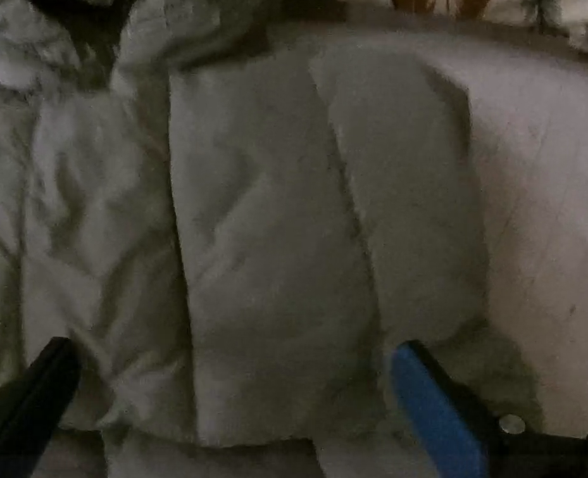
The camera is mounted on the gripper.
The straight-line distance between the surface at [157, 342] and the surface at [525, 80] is 0.402 m.
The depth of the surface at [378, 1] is 0.339 m.
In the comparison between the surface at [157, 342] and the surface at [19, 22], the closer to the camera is the surface at [157, 342].
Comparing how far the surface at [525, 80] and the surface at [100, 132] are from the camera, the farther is the surface at [525, 80].
